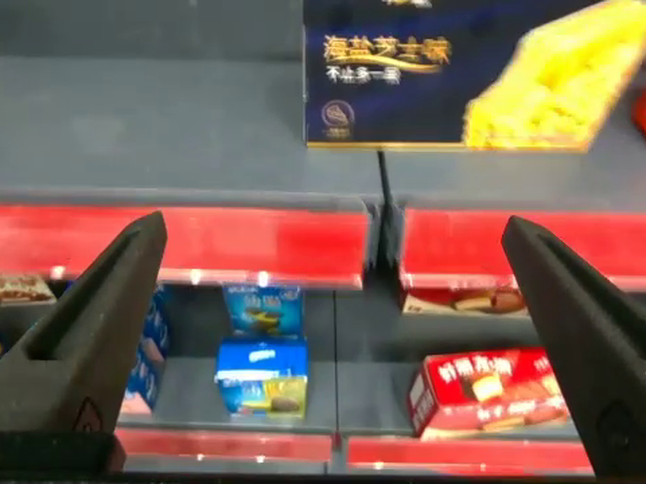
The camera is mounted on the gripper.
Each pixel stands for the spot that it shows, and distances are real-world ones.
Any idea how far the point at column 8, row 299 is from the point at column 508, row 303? 692 mm
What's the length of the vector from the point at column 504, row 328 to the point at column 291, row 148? 489 mm
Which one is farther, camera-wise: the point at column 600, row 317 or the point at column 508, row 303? the point at column 508, row 303
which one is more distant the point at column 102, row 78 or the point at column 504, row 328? the point at column 504, row 328
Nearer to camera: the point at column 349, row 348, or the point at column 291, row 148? the point at column 291, row 148
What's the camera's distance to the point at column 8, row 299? 600 mm
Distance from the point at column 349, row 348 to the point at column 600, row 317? 531 mm
